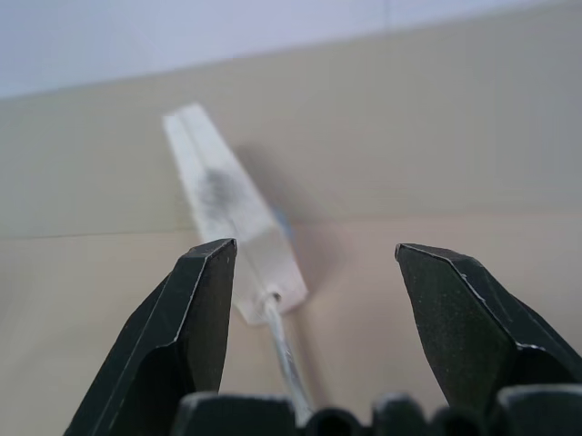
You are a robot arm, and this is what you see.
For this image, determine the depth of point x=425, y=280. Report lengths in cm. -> approx. 8.7 centimetres
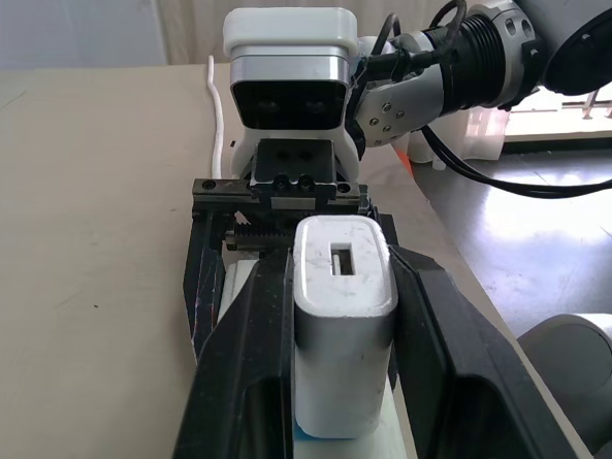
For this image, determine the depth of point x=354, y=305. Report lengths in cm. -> approx. 8.3 centimetres
